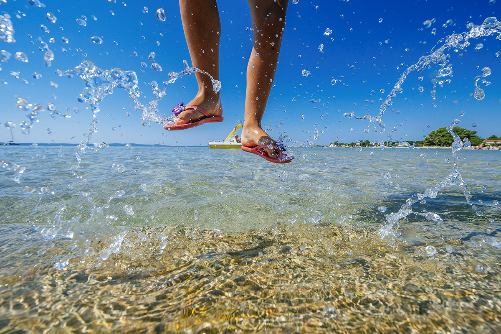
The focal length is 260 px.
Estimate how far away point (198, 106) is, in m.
0.91
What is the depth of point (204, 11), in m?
0.85
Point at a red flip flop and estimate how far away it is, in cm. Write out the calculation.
Position in the image: (195, 123)
Edges: (163, 127), (221, 116)
Size in pixels = √((221 - 163)² + (127 - 116)²) = 59 px
True size ≈ 21.0 cm
Distance = focal length · true size / size in pixels = 260 · 21.0 / 59 = 92.5 cm
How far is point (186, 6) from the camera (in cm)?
84.8
